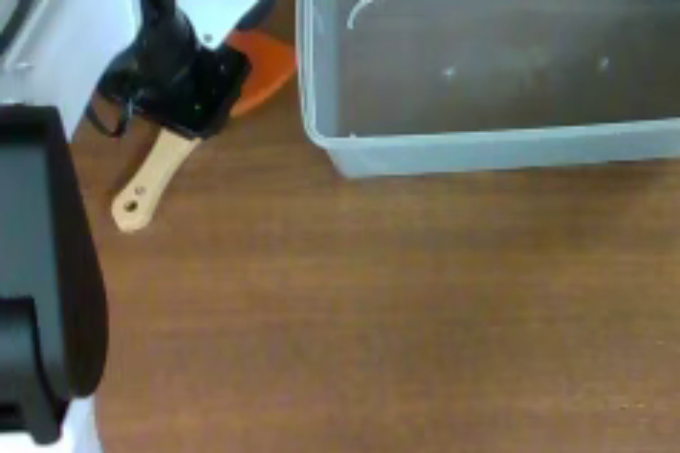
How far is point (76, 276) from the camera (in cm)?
53.9
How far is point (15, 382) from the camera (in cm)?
52.6
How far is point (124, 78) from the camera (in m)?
0.83
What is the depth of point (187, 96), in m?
0.87
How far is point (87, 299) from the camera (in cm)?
55.2
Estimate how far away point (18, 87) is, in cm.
55.3
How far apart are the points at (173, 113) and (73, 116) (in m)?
0.26
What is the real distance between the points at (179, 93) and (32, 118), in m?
0.34
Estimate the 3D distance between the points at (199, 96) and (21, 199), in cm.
35.9
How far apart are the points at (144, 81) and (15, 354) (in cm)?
32.8
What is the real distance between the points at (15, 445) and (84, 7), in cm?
20.9
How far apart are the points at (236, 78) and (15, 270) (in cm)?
36.9
